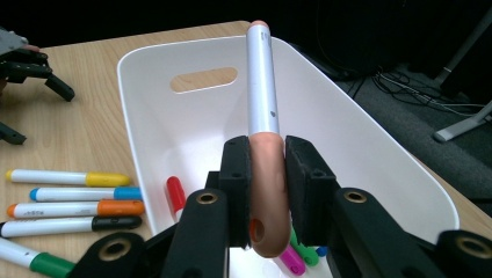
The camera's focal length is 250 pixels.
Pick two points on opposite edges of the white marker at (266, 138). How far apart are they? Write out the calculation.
True size ≈ 1.4 cm
Opposite edges: (248, 139), (281, 138)
Size in the image = sqrt((281 - 248)^2 + (139 - 138)^2) = 33 px
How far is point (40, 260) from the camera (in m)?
0.23
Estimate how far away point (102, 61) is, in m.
0.47
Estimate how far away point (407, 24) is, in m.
1.51
